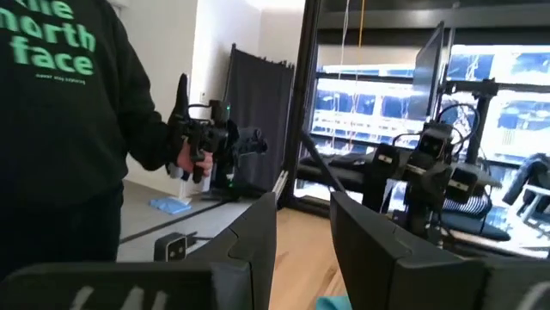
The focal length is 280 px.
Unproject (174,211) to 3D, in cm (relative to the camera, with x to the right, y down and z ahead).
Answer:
(-109.2, 57.6, 287.8)

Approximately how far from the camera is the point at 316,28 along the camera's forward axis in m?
0.76

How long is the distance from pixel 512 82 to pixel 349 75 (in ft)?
5.61

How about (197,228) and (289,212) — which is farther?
(197,228)

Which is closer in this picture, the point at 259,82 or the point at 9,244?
the point at 9,244

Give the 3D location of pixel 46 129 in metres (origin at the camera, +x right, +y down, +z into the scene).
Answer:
(-0.377, -0.042, 0.445)

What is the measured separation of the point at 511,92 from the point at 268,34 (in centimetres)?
290.2

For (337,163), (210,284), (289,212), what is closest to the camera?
(210,284)

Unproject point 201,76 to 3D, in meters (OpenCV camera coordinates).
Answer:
(-0.871, -0.874, 3.071)

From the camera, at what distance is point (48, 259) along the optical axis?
50.2 centimetres

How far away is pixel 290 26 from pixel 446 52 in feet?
6.20

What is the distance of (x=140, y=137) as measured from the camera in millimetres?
631

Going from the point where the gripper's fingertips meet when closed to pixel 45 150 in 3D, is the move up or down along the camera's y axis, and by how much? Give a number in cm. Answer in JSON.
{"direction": "up", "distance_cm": 2.7}

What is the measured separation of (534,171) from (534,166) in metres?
0.05

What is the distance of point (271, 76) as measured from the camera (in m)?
3.56

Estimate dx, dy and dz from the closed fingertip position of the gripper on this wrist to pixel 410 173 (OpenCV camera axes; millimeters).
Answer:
(255, 18, 459)

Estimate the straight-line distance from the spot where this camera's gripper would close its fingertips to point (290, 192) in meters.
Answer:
0.74

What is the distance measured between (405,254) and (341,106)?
12.221 ft

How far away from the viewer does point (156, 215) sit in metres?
2.72

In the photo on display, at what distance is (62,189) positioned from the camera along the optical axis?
48.5 centimetres

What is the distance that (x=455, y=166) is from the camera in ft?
1.74

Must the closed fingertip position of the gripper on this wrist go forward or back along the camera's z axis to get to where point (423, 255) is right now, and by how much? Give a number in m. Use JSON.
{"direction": "back", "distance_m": 0.048}

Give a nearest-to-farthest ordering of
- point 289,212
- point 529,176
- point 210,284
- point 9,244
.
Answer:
1. point 210,284
2. point 9,244
3. point 289,212
4. point 529,176

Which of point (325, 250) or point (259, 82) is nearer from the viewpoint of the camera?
point (325, 250)

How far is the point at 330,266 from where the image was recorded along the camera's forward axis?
1.761 ft

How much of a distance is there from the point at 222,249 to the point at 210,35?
3383 millimetres

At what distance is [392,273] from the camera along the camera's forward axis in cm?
6.0
